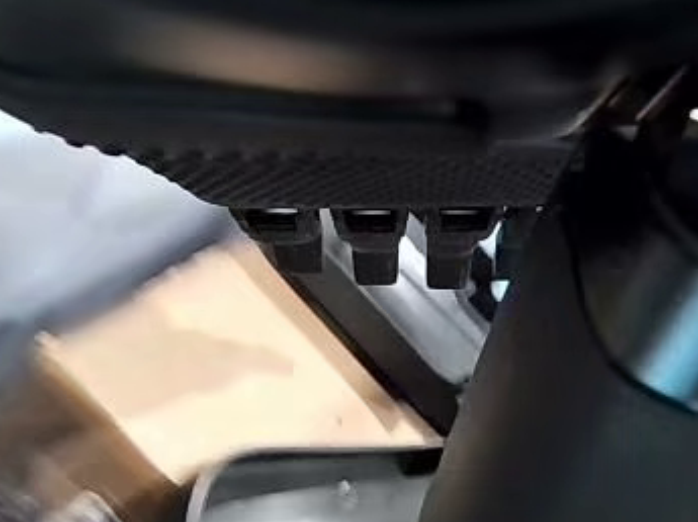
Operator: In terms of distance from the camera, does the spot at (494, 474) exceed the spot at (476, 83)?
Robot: yes
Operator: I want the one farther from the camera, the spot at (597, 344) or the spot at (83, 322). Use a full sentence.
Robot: When the spot at (597, 344) and the spot at (83, 322) are compared by camera distance, the farther is the spot at (83, 322).
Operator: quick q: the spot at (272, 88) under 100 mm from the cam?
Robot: yes
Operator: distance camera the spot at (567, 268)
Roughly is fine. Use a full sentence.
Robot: The z-distance from the camera to the spot at (567, 268) is 71 mm.
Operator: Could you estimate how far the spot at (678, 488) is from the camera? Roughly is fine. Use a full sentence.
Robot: The camera's distance to the spot at (678, 488) comes out to 69 mm.
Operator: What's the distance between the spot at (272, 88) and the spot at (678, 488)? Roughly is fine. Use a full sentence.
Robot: In the real scene, the spot at (272, 88) and the spot at (678, 488) are separated by 65 mm, point to point.
